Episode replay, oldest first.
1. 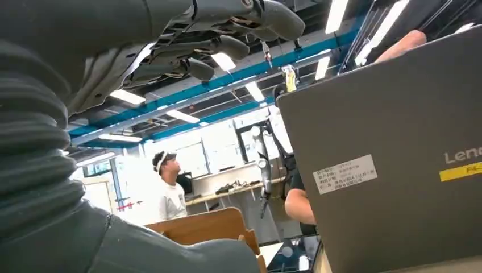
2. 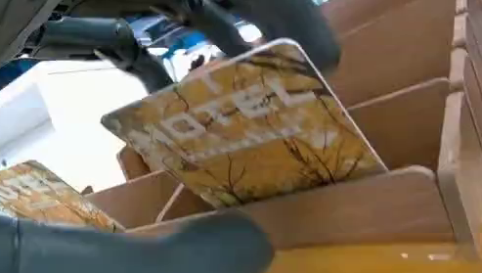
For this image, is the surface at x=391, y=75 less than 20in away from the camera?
Yes
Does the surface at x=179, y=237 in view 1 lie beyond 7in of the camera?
Yes
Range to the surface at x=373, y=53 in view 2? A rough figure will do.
Roughly 7in.
